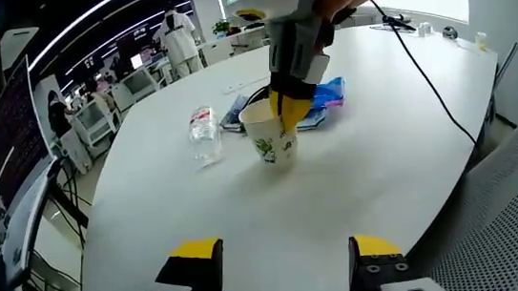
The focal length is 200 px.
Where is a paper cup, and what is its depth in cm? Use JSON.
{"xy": [274, 143], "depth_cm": 24.4}
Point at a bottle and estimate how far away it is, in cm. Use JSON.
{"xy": [204, 129], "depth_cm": 31.2}
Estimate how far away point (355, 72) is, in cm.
51.7
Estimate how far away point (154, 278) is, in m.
0.169
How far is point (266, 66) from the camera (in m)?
0.706
